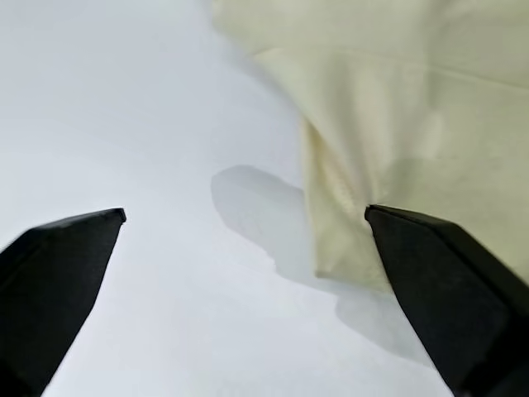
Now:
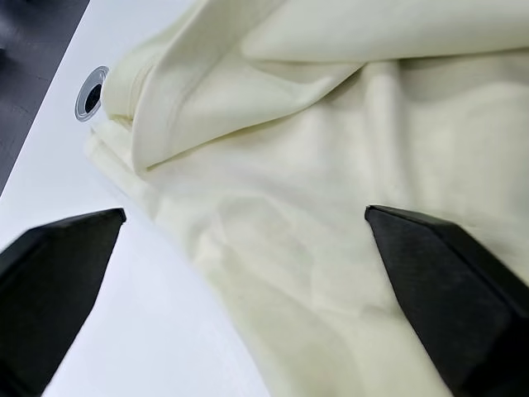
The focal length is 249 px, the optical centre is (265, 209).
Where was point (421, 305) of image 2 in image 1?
on the gripper
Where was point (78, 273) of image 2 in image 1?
on the gripper
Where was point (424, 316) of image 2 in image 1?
on the gripper
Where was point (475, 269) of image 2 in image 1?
on the gripper
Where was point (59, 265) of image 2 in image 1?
on the gripper
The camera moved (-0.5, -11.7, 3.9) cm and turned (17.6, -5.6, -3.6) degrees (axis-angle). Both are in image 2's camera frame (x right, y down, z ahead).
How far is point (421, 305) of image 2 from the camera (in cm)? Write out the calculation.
Match in image 1: it moves with the camera, so can't triangulate
Depth: about 6.8 cm
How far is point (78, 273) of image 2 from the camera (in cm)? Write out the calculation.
Match in image 1: it moves with the camera, so can't triangulate
Depth: about 7.3 cm
